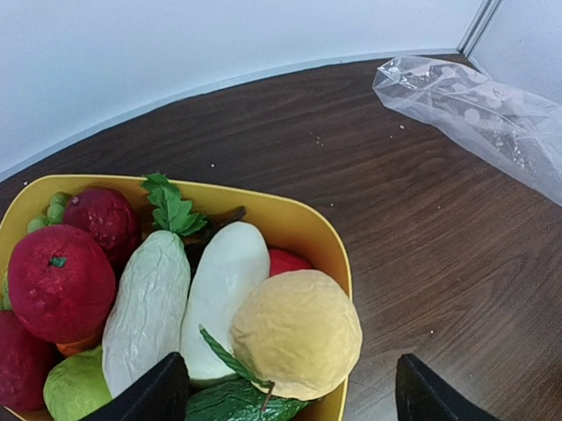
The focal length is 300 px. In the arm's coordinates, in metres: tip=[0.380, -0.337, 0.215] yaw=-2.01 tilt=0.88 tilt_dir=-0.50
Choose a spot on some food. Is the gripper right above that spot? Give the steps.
Food: pixel (297, 337)
Spot straight below the gripper: (285, 367)
Offset right in the picture: about 0.004 m
Offset up in the picture: about 0.014 m
Picture right, in the arm's axes = (cos(yaw), sin(yaw)) = (cos(-2.01), sin(-2.01)) = (-0.425, -0.905)
Picture up, in the arm's axes = (-sin(yaw), cos(yaw)) = (0.905, -0.425)
Move = offset right * picture right + offset up * picture up = 0.004 * (-0.425, -0.905) + 0.014 * (0.905, -0.425) = (0.011, -0.010) m
New position = tip + move = (0.380, -0.337) + (0.011, -0.010) = (0.391, -0.347) m
Length of the move = sqrt(0.011^2 + (-0.010)^2) = 0.015 m
Lined up (within 0.02 m)? 0.015 < 0.02, so yes
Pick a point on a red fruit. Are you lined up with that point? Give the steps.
Red fruit: pixel (61, 276)
Spot straight below the gripper: (285, 367)
Offset right in the picture: about -0.124 m
Offset up in the picture: about 0.033 m
Picture right, in the arm's axes = (cos(yaw), sin(yaw)) = (cos(-2.01), sin(-2.01)) = (-0.425, -0.905)
Picture up, in the arm's axes = (-sin(yaw), cos(yaw)) = (0.905, -0.425)
Move = offset right * picture right + offset up * picture up = -0.124 * (-0.425, -0.905) + 0.033 * (0.905, -0.425) = (0.083, 0.098) m
New position = tip + move = (0.380, -0.337) + (0.083, 0.098) = (0.463, -0.239) m
Length of the move = sqrt(0.083^2 + 0.098^2) = 0.128 m
Lined up (within 0.02 m)? 0.128 >= 0.02, so no
